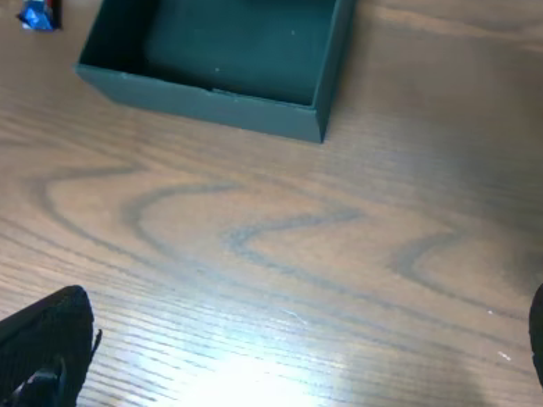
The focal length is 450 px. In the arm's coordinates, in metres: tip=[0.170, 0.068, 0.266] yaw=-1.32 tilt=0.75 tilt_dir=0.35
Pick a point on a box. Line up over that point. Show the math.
Box: at (222, 54)
Going straight down, the gripper lands at: (336, 307)
Gap right in the image ≈ -0.105 m
Gap up in the image ≈ 0.228 m
Image right, in the arm's axes = (cos(yaw), sin(yaw)) = (cos(-1.32), sin(-1.32)) = (0.248, -0.969)
Image up, in the arm's axes = (-sin(yaw), cos(yaw)) = (0.969, 0.248)
Move = gap right · image right + gap up · image up = -0.105 · (0.248, -0.969) + 0.228 · (0.969, 0.248) = (0.195, 0.158) m
Goal = tip + move = (0.170, 0.068) + (0.195, 0.158) = (0.365, 0.226) m
Distance to move = √(0.195² + 0.158²) = 0.251 m
Lined up before the move (within 0.02 m)? 0.251 ≥ 0.02, so no
